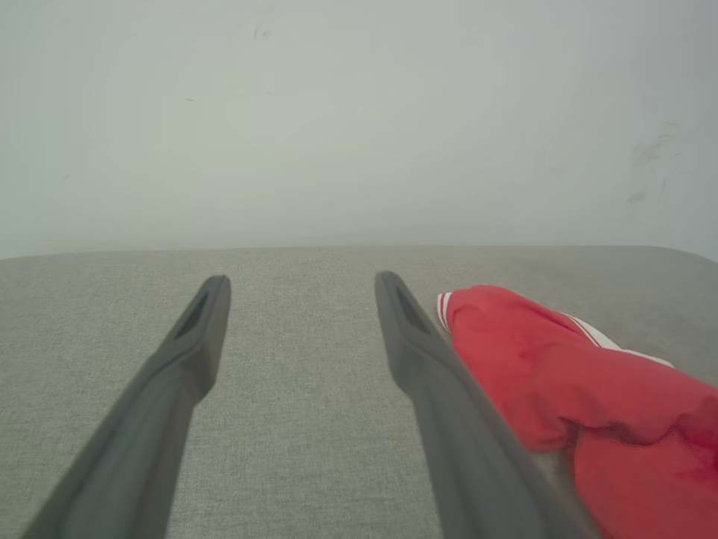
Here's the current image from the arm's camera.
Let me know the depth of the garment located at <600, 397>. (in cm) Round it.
22
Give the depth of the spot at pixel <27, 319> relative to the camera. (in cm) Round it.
31
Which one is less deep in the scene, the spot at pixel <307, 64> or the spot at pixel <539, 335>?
spot at pixel <539, 335>
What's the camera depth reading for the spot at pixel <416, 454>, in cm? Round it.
24
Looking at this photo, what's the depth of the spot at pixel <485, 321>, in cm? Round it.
32
